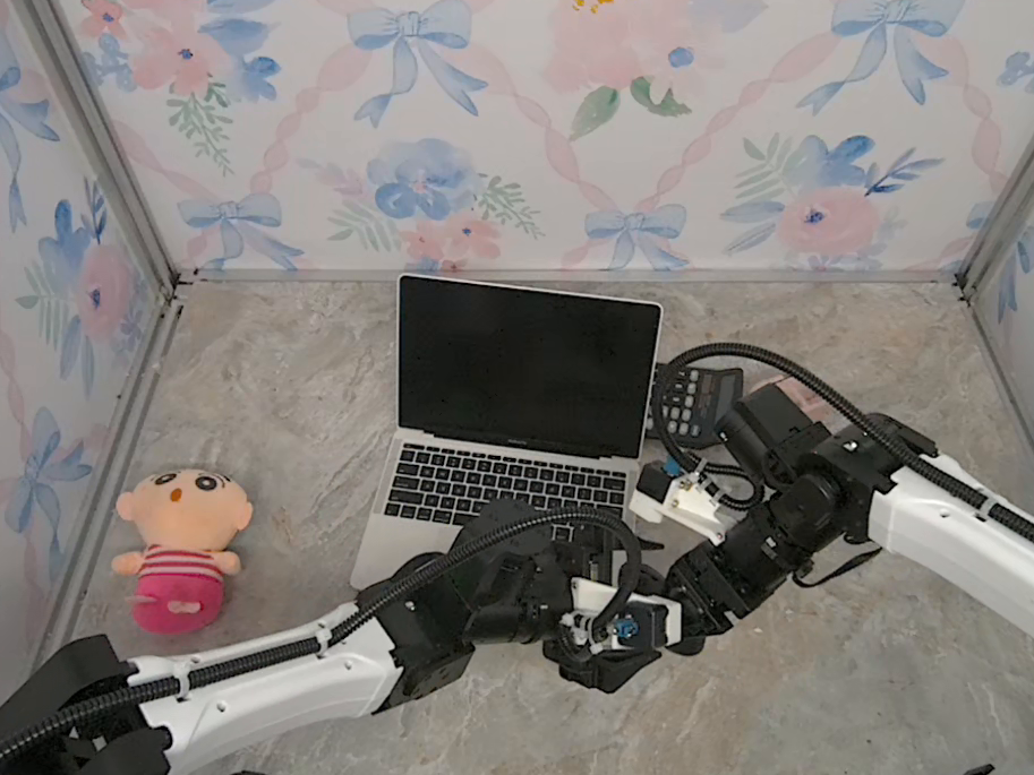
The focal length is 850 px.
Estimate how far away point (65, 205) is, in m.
1.010
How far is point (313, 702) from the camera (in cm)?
53.0
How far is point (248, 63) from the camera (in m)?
1.007
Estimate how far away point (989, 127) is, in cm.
106.9
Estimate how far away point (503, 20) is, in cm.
96.9
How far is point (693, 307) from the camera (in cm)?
119.5
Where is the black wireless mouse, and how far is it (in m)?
(605, 670), 0.696 m
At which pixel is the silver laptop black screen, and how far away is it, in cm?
(555, 430), 103.7 cm
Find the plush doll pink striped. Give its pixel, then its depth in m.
(188, 523), 0.898 m
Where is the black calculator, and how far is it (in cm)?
(695, 398), 106.1 cm
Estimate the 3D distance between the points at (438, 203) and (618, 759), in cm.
73.0
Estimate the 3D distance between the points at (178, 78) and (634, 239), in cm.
63.4
